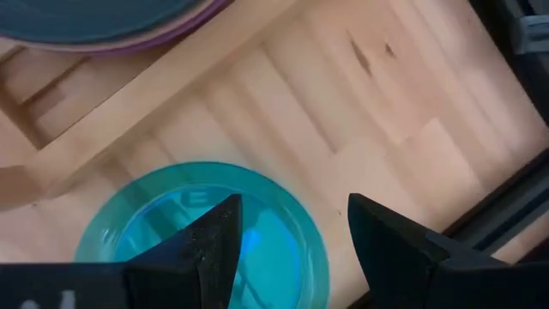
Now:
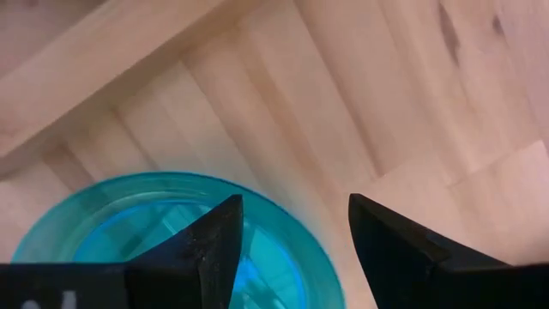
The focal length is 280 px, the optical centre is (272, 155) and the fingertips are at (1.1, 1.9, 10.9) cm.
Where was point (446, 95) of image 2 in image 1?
[368, 96]
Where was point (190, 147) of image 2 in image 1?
[204, 151]
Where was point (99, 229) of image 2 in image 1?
[139, 219]
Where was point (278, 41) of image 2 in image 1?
[257, 77]
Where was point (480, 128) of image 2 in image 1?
[394, 113]
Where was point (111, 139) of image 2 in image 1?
[148, 151]
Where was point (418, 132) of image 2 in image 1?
[354, 122]
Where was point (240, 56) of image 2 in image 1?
[233, 89]
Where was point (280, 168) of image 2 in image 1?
[267, 156]
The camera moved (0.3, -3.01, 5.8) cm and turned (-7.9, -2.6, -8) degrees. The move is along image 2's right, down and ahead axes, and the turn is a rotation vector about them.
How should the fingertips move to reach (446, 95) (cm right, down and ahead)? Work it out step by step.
In image 1: (368, 96)
Lens distortion: small
Corrected for the turn = (368, 96) rotated by (7.9, 2.6, 8) degrees = (397, 69)
Parallax in x = 397 - 446 = -49 px
Pixels from centre = 397 - 272 = 125 px
Depth = (focal length × move right - pixels from centre × move ahead) / parallax = (280 × 0.3 - 125 × 5.8) / (-49) = (84 - 725) / (-49) = -641 / (-49) = 13.1 cm
Right of the camera = (x - centre x) × depth / focal length = (446 - 272) × 13.1 / 280 = 8.1 cm
Down from the camera = (y - centre y) × depth / focal length = (95 - 155) × 13.1 / 280 = -2.8 cm
From the fingertips = (right, down, depth) - fingertips = (8.1, -2.8, 13.1) - (1.1, 1.9, 10.9) = (7.0, -4.7, 2.2) cm
Between the fingers? no
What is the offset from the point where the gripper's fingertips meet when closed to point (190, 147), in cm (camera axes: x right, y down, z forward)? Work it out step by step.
In image 1: (204, 151)
Lens distortion: small
Corrected for the turn = (204, 151) rotated by (7.9, 2.6, 8) degrees = (220, 104)
Parallax in y = 104 - 147 = -43 px
Pixels from centre = 104 - 155 = -51 px
Depth = (focal length × move down - pixels from centre × move ahead) / parallax = (280 × (-3.01) - (-51) × 5.8) / (-43) = (-842.8 - (-295.8)) / (-43) = -547 / (-43) = 12.7 cm
Right of the camera = (x - centre x) × depth / focal length = (190 - 272) × 12.7 / 280 = -3.7 cm
Down from the camera = (y - centre y) × depth / focal length = (147 - 155) × 12.7 / 280 = -0.4 cm
From the fingertips = (right, down, depth) - fingertips = (-3.7, -0.4, 12.7) - (1.1, 1.9, 10.9) = (-4.8, -2.3, 1.8) cm
Between the fingers? no
